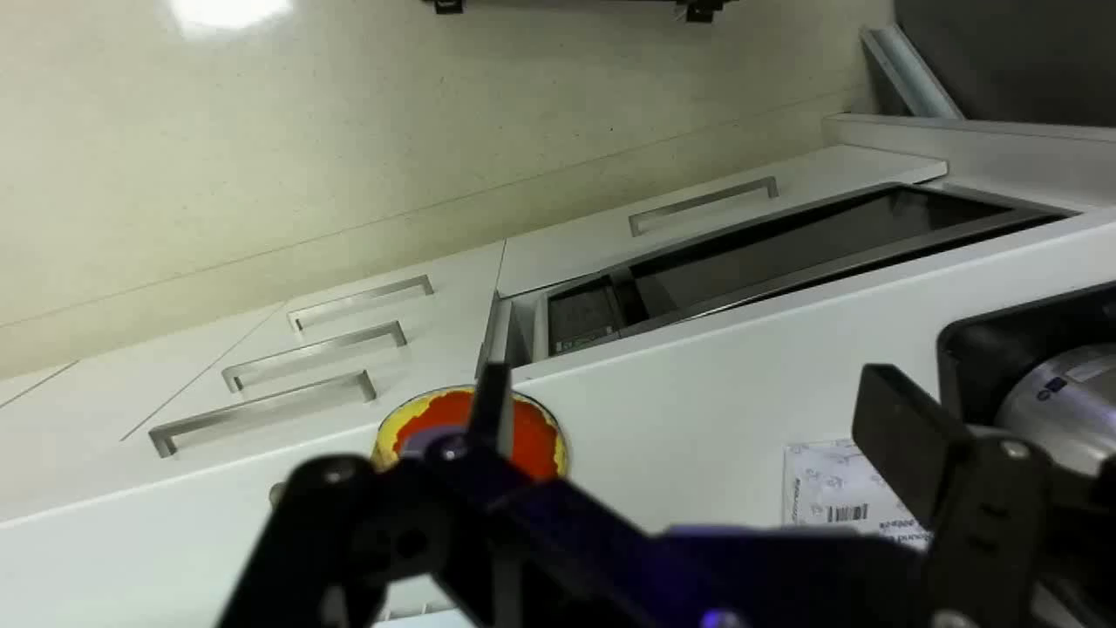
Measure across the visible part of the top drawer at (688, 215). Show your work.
True span ≈ 74.6 cm
Edge pixels: (502, 268), (907, 155)
Apparent span = √((907 − 502)² + (268 − 155)²) = 420 px
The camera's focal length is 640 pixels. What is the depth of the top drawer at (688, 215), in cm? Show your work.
Depth = focal length × true span / apparent span = 640 × 74.6 / 420 = 113.7 cm
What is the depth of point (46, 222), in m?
1.56
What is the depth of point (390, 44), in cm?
143.9
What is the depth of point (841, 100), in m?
1.51
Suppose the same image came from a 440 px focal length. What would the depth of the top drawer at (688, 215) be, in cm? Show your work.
Depth = focal length × true span / apparent span = 440 × 74.6 / 420 = 78.2 cm
